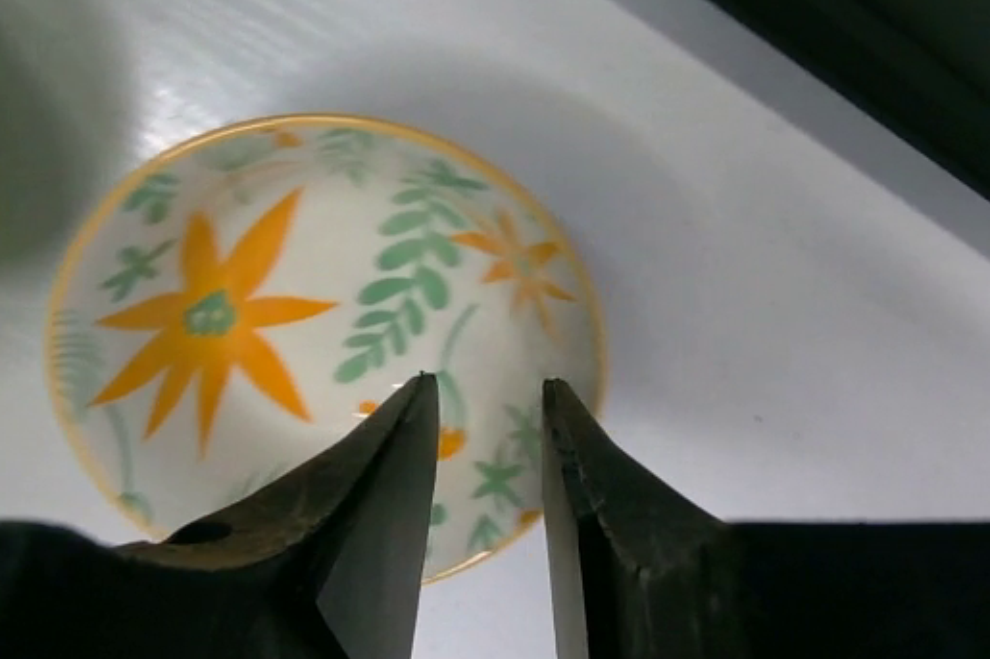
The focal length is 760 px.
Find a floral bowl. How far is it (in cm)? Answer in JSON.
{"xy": [264, 279], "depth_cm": 20.1}
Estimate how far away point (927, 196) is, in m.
0.236
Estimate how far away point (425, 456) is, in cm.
13.3
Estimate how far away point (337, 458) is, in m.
0.101
